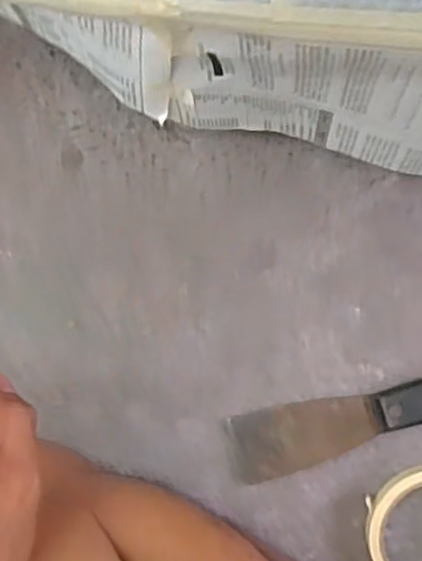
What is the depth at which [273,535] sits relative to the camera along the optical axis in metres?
0.492

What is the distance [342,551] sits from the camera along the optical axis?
0.484m

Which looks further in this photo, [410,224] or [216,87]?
[410,224]

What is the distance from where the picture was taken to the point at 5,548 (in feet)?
1.037

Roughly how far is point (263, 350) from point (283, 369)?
20 millimetres

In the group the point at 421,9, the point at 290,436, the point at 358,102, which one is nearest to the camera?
the point at 421,9

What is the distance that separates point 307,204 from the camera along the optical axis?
1.643 ft

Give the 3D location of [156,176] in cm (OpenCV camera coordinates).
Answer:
(-3.9, -7.4, 51.1)

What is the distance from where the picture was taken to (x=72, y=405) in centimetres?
50.2

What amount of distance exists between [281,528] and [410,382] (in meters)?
0.139

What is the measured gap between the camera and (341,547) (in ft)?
1.589

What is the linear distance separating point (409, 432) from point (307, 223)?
0.532 ft

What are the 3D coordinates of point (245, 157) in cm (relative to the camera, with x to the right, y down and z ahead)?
(2.4, -8.6, 50.5)

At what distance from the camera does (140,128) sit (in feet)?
1.675

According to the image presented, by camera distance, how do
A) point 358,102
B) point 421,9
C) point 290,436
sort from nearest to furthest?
1. point 421,9
2. point 358,102
3. point 290,436

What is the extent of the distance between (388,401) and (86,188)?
260mm

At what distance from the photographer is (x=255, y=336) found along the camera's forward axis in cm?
50.0

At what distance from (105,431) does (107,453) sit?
0.016 meters

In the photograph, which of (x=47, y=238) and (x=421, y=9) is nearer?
(x=421, y=9)

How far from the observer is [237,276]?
505mm

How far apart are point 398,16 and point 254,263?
0.759 feet

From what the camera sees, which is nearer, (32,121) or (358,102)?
(358,102)

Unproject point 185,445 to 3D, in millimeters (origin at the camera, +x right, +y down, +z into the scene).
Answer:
(-18, 118, 495)
